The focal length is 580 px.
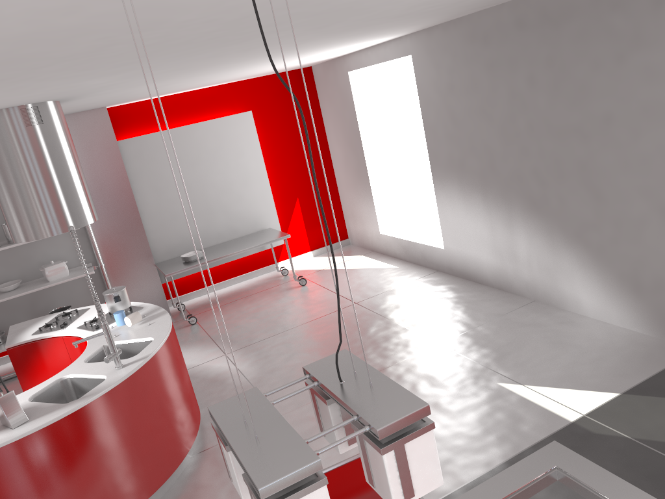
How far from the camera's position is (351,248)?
8378 mm

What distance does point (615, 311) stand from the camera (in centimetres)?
454

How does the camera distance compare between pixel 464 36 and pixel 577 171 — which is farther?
pixel 464 36

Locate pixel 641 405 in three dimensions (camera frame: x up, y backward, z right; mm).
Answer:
(-964, -3554, 1910)

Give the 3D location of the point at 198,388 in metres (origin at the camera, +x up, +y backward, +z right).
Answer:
(-1.23, -5.10, -1.19)

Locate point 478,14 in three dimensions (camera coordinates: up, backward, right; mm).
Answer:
(1982, -4863, 1237)

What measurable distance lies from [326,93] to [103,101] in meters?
3.12

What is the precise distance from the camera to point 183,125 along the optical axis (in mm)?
7311

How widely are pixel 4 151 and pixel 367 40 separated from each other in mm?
3228

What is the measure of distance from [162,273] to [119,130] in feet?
6.13

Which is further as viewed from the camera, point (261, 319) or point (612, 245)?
point (261, 319)

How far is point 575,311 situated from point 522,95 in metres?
1.87

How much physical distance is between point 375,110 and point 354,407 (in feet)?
22.0

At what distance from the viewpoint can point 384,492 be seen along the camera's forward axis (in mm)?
953

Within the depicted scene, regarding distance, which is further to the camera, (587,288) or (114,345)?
(587,288)

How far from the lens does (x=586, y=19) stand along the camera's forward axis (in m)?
3.98

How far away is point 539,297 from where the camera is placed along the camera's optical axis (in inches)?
207

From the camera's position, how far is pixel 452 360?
4.59 metres

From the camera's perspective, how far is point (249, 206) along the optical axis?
297 inches

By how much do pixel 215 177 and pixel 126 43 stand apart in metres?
4.94

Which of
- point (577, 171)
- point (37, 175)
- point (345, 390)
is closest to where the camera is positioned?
point (345, 390)

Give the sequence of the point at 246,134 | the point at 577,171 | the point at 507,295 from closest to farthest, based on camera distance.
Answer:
the point at 577,171 → the point at 507,295 → the point at 246,134

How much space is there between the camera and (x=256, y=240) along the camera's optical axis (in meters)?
7.13
